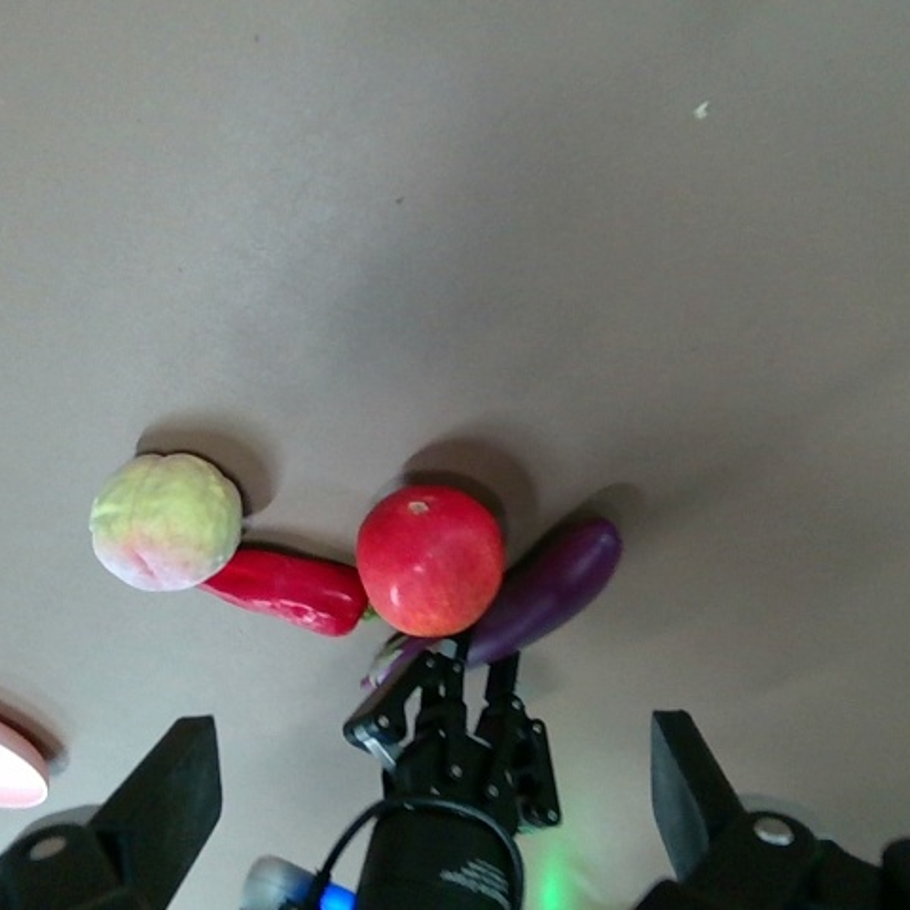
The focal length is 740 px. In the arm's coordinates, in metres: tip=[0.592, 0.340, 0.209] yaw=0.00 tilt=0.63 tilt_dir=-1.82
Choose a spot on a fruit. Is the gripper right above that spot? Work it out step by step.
Fruit: pixel (431, 548)
Spot straight below the gripper: (537, 290)
Gap right in the image ~ -0.039 m
Gap up in the image ~ -0.109 m
Image right, in the arm's axes = (cos(yaw), sin(yaw)) = (cos(0.00), sin(0.00)) = (1.000, 0.000)
Image up, in the arm's axes = (-sin(yaw), cos(yaw)) = (0.000, 1.000)
Move = gap right * image right + gap up * image up = -0.039 * (1.000, 0.000) + (-0.109) * (0.000, 1.000) = (-0.039, -0.109) m
Target = tip + move = (0.592, 0.340) + (-0.039, -0.109) = (0.553, 0.231) m
Length of the move = sqrt((-0.039)**2 + (-0.109)**2) = 0.116 m
Lined up (within 0.02 m)? 0.116 >= 0.02, so no
